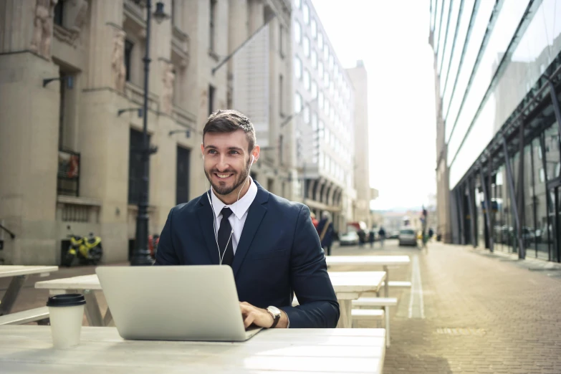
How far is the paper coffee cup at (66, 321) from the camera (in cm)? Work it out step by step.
Endpoints: (66, 293), (66, 348)
Physical span ~ 19.2 cm
Apparent span = 348 - 293 = 55 px
Focal length ~ 500 px
Depth = focal length * physical span / apparent span = 500 * 19.2 / 55 = 174.5 cm
